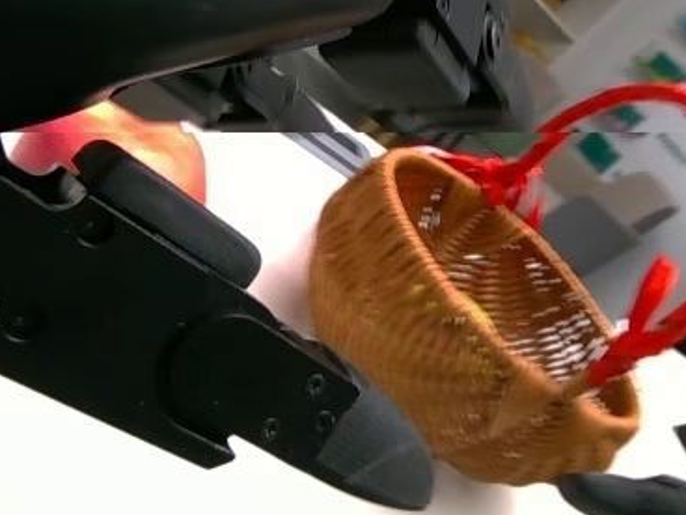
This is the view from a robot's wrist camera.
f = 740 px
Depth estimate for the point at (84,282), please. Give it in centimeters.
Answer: The depth is 8.9 centimeters.
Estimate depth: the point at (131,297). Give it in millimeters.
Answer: Its depth is about 93 millimeters.
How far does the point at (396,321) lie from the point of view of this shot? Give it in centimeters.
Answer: Looks like 32.3 centimeters.
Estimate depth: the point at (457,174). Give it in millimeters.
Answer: Looks like 442 millimeters.
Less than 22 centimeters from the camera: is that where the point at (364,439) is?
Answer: Yep.
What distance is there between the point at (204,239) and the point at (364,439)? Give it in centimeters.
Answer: Approximately 3.8 centimeters.
